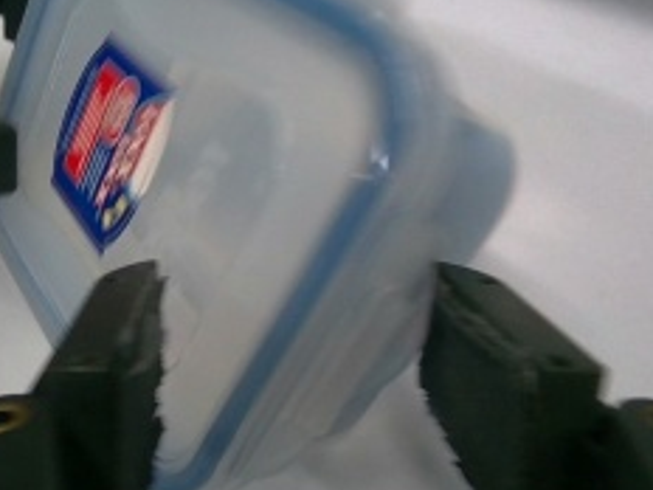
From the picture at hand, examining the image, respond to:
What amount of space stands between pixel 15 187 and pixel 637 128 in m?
0.153

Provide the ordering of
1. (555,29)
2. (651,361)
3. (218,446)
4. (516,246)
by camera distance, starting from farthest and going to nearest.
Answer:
1. (555,29)
2. (516,246)
3. (651,361)
4. (218,446)

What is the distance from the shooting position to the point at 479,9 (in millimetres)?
188

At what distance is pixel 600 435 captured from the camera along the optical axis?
7.1cm

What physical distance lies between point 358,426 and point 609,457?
0.079 m

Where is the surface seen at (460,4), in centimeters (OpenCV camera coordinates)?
(3.9, -7.1, 19.2)

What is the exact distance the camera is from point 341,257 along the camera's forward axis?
0.103 meters

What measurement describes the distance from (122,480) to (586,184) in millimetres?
126

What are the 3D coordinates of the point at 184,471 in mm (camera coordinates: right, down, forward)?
(-27, 43, 112)

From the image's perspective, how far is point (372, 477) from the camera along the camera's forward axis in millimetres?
136

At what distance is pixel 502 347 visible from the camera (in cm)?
7.7

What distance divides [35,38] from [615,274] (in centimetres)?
15.2

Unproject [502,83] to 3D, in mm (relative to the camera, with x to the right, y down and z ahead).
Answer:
(46, -43, 174)

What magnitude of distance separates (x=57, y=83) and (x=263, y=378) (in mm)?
96

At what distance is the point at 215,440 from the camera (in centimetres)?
11.0

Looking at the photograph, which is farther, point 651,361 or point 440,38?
point 440,38

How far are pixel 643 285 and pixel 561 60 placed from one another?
65 millimetres

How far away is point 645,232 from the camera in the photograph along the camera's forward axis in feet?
0.470

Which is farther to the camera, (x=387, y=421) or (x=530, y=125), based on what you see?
(x=530, y=125)

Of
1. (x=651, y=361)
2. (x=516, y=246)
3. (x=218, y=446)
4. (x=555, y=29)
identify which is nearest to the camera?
(x=218, y=446)

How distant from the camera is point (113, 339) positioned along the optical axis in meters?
0.073

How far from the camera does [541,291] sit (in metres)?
0.144
